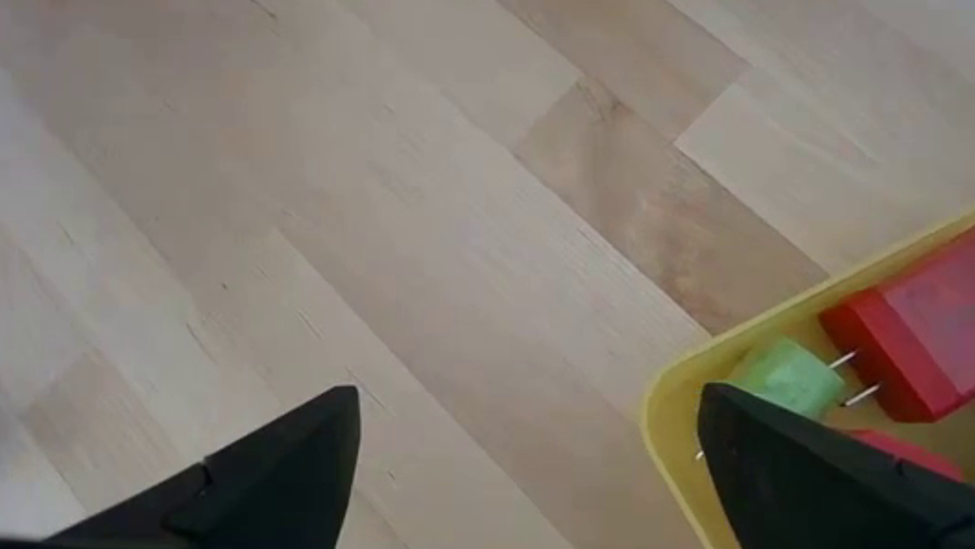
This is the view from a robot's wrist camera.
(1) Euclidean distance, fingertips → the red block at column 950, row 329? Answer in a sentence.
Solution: Distance is 0.159 metres.
